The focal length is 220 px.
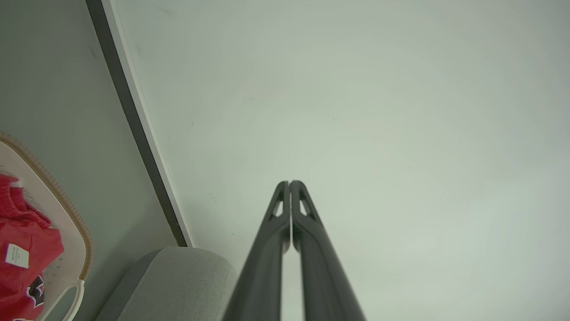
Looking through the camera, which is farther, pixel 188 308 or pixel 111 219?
pixel 111 219

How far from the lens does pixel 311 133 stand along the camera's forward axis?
660mm

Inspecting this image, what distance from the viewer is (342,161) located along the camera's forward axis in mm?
708

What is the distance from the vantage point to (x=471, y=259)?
94.1cm

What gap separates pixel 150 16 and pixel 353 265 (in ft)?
3.784

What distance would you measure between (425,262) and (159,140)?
1195 millimetres

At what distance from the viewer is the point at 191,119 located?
648mm

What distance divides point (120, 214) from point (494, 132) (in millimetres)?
1150

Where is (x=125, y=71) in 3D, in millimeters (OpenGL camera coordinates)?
(-430, 268, -568)

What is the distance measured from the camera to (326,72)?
566 millimetres

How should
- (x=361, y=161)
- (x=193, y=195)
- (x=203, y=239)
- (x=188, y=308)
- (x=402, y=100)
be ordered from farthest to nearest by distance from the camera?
1. (x=203, y=239)
2. (x=193, y=195)
3. (x=361, y=161)
4. (x=402, y=100)
5. (x=188, y=308)

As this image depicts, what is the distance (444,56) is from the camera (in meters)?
0.528

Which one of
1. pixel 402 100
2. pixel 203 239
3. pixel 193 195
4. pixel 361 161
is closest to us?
pixel 402 100

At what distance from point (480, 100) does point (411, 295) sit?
39.96 inches

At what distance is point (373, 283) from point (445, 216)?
50.3 cm

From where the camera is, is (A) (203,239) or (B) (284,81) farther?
(A) (203,239)

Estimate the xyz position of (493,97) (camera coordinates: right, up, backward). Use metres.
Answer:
(0.571, 0.203, -0.572)

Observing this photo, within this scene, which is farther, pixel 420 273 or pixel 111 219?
pixel 420 273

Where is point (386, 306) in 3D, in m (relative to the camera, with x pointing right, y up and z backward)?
(0.563, -0.753, -1.188)

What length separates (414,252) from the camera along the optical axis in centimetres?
93.4

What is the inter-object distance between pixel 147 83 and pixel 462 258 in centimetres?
138.3

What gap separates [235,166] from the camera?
28.87 inches

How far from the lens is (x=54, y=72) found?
43.2 cm
